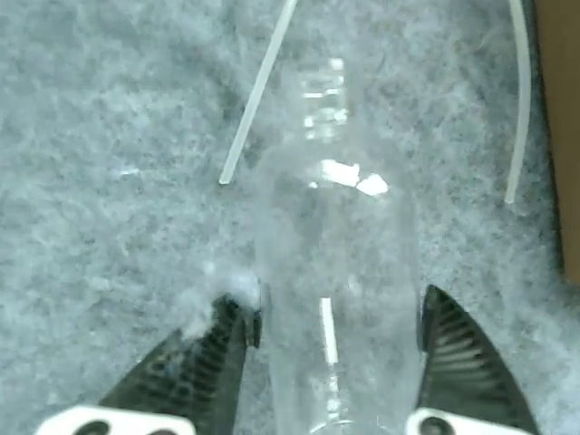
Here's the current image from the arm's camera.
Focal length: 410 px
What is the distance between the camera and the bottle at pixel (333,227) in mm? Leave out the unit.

127

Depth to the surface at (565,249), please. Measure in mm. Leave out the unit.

141

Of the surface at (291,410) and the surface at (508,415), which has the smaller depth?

surface at (508,415)

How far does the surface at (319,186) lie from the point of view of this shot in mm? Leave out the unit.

125

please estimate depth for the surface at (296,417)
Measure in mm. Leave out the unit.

128

